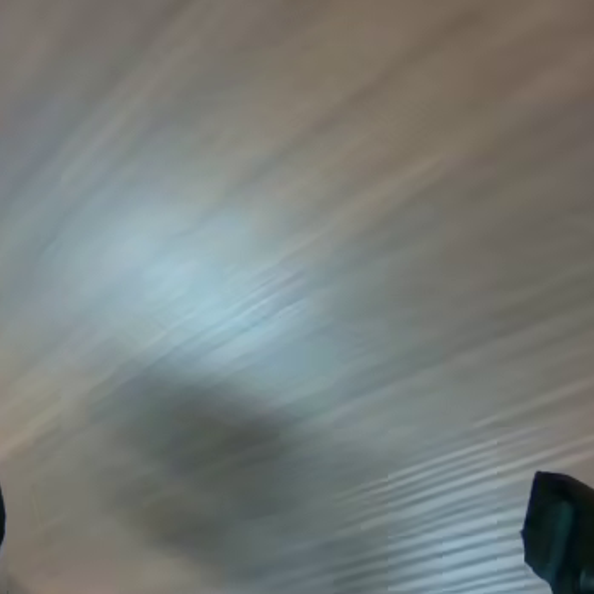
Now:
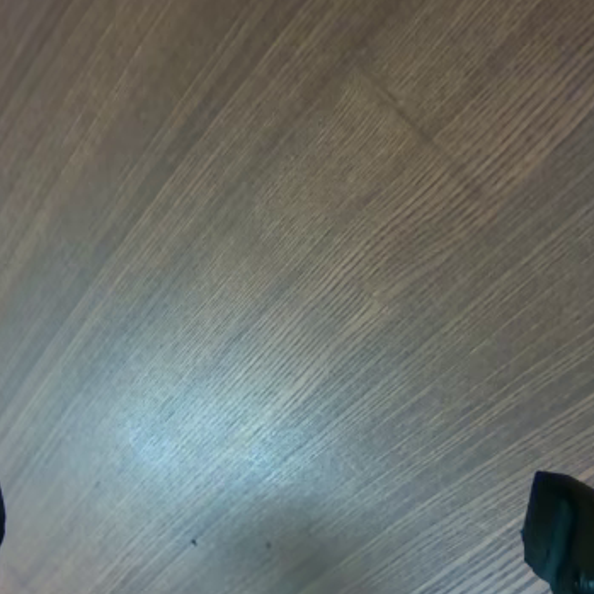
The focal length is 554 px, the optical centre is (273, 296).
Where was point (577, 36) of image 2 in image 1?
out of view
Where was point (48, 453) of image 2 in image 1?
[119, 195]
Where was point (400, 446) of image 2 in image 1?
[564, 247]
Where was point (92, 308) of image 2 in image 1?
[209, 22]
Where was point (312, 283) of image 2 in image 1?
[516, 21]
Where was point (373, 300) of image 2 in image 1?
out of view
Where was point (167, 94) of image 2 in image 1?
out of view
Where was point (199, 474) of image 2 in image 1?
[298, 243]
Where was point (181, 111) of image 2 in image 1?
out of view
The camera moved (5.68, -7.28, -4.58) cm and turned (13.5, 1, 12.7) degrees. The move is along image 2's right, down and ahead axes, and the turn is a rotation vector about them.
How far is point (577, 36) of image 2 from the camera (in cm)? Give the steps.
Match in image 1: out of view, so can't triangulate
Depth by eye ≈ 24.4 cm
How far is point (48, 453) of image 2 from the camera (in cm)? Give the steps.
Match in image 1: (119, 195)
Lens distortion: small
Corrected for the turn = (119, 195) rotated by (-13.5, -1, -12.7) degrees = (106, 363)
Disparity in y = 363 - 453 = -90 px
Pixels from centre = 363 - 296 = 67 px
Depth = (focal length × move down - pixels from centre × move ahead) / disparity = (554 × (-7.28) - 67 × (-4.58)) / (-90) = (-4033.12 - (-306.86)) / (-90) = -3726.26 / (-90) = 41.4 cm
